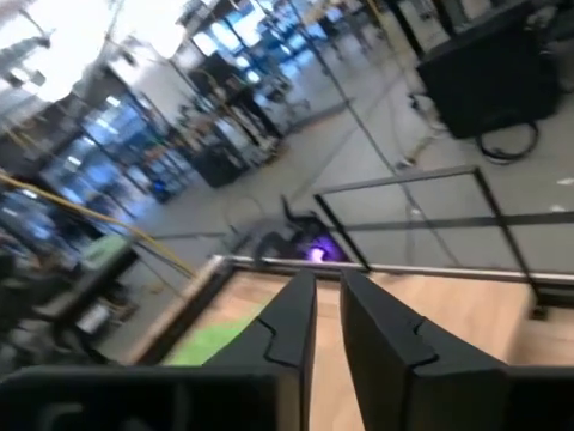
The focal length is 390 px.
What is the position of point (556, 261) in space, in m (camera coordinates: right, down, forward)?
(0.985, 0.168, 1.369)

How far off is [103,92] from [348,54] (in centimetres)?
280.8

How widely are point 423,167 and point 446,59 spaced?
66.3 cm

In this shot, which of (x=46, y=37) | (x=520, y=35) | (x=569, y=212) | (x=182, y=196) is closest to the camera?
(x=569, y=212)

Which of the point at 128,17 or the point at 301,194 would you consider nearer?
the point at 301,194

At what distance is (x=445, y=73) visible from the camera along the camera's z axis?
2256 mm

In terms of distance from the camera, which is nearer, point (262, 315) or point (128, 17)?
point (262, 315)

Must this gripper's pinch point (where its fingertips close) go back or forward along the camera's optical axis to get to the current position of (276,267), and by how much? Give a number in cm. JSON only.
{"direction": "forward", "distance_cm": 64.2}

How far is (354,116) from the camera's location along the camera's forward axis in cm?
403.7

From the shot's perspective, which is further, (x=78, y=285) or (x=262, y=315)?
(x=78, y=285)

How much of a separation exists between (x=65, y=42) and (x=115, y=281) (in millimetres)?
4070

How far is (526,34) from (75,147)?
170.87 inches

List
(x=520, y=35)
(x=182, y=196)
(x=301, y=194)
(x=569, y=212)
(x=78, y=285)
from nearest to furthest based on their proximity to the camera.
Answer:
(x=78, y=285)
(x=569, y=212)
(x=520, y=35)
(x=301, y=194)
(x=182, y=196)

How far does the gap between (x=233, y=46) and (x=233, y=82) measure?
400 millimetres

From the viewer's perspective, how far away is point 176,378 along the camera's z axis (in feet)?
0.11

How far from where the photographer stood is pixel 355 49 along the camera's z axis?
175.70 inches

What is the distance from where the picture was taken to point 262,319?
7.4cm

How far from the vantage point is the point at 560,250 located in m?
1.40

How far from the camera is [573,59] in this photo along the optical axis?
7.715 ft

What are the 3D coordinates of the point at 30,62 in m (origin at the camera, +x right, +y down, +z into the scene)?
(-2.691, -1.602, 4.103)

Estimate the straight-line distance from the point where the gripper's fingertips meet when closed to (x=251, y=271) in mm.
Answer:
744

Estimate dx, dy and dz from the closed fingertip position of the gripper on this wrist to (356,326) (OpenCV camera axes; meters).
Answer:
(0.002, 0.006, -0.022)

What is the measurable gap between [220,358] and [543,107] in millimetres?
2545

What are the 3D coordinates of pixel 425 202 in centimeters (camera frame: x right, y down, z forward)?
(80.5, -7.3, 222.0)

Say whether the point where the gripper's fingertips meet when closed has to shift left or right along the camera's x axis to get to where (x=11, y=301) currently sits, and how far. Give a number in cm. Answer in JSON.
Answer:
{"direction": "left", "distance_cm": 41.9}

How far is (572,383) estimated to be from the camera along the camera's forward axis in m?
0.03

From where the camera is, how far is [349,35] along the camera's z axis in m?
4.39
